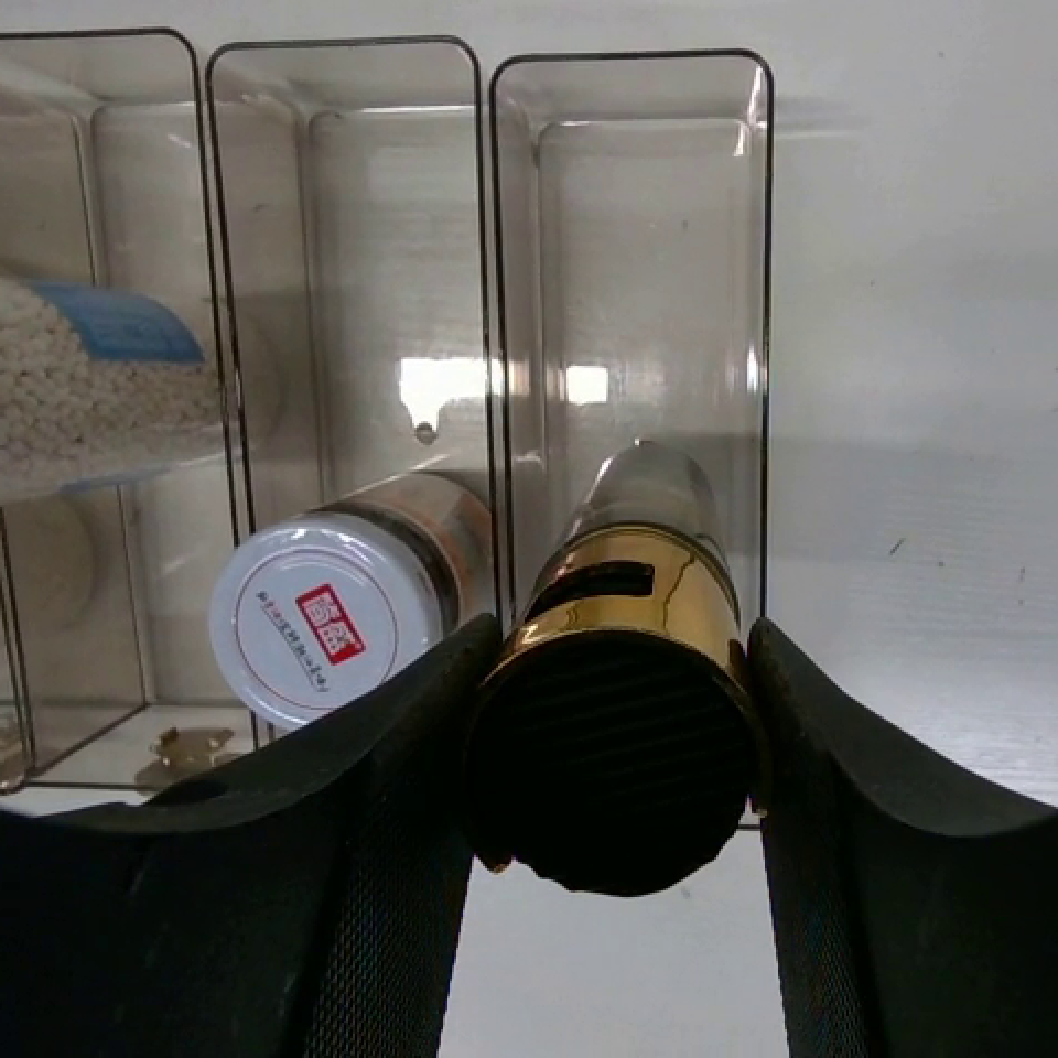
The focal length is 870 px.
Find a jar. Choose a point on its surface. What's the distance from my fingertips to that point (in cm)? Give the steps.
Where the fingertips would meet: pixel (622, 634), depth ≈ 14.9 cm
Jar: pixel (340, 594), depth ≈ 22.3 cm
Forward = object depth − fingertip depth = 22.3 − 14.9 = 7.4 cm
Right of the fingertips ≈ -7.6 cm
Down from the fingertips ≈ -0.1 cm
Distance = √(forward² + right² + down²) = √(7.4² + (-7.6)² + (-0.1)²) = 10.6 cm
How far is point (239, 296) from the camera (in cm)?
30.8
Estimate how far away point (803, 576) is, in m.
0.317
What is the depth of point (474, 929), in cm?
35.0
